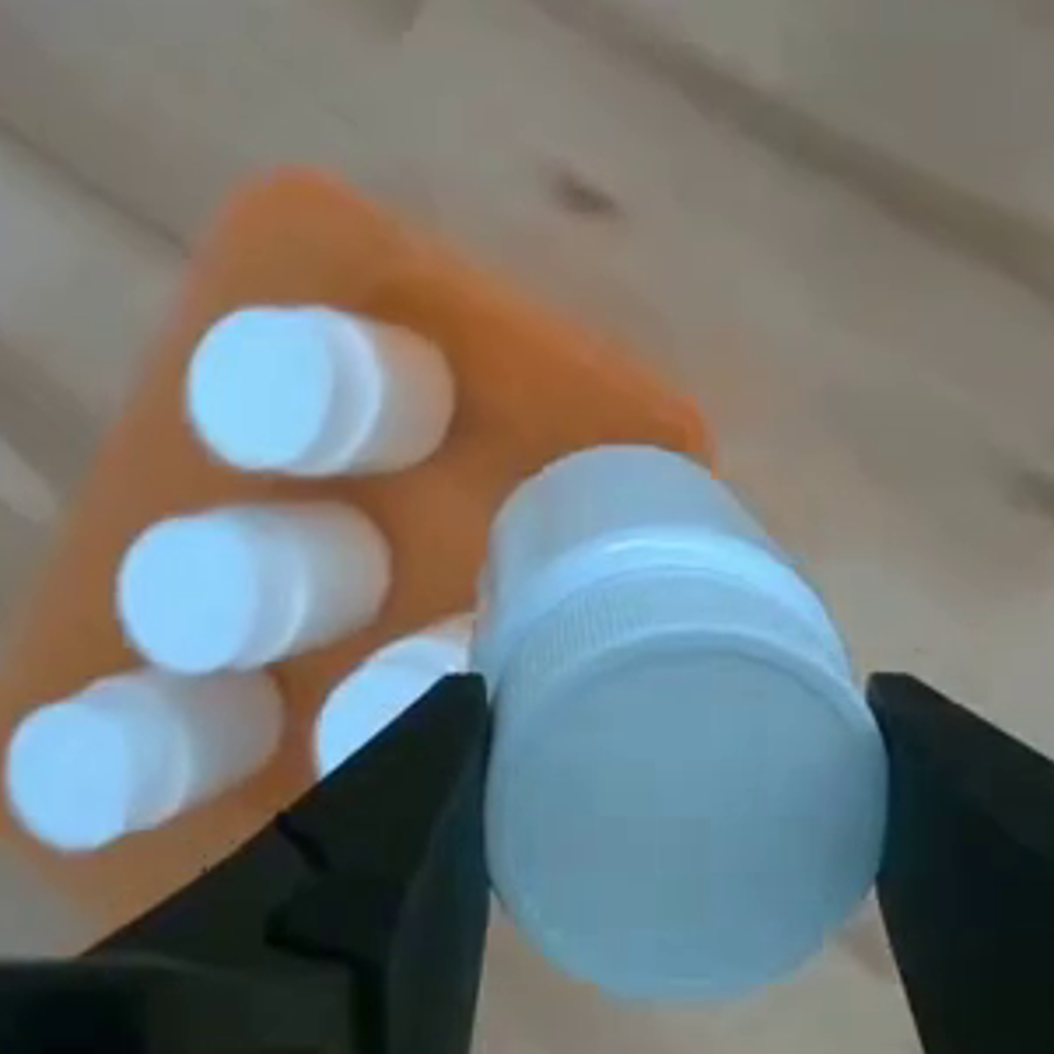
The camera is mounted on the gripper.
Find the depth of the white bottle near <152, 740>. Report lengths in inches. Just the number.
10.7
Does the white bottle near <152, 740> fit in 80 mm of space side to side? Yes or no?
yes
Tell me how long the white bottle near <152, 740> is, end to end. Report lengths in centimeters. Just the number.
7.2
